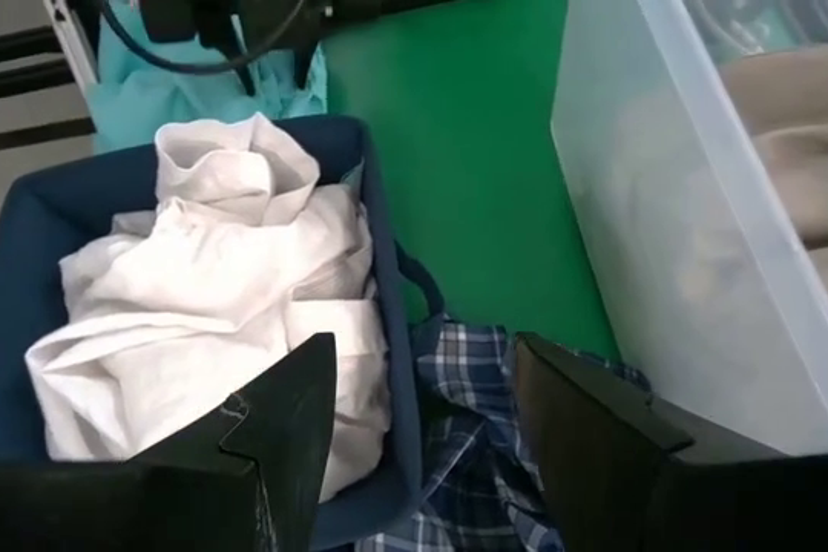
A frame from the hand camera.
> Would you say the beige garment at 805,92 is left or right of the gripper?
Right
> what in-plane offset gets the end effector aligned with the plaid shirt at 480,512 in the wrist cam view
Right: 2.0 inches / down: 8.3 inches
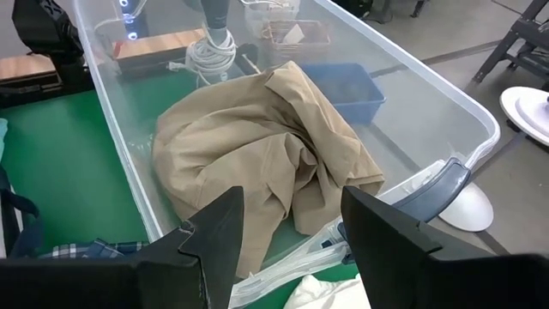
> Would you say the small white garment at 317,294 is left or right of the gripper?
Right
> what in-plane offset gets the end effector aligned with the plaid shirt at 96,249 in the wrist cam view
Left: 8.9 inches / down: 6.8 inches
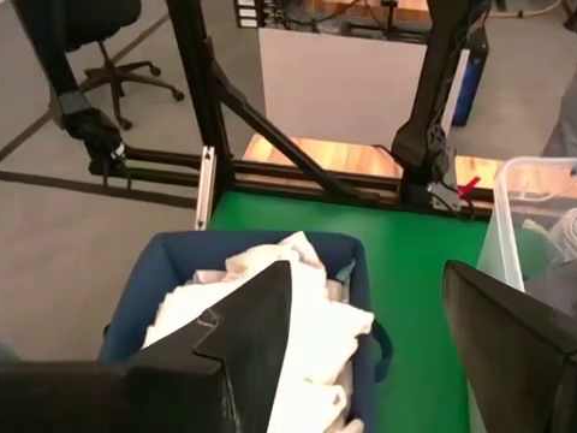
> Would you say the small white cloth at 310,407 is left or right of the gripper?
Left
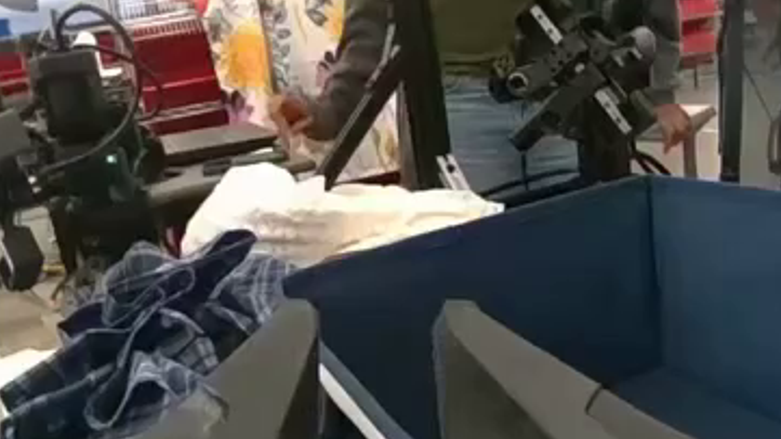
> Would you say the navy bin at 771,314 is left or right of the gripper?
Right
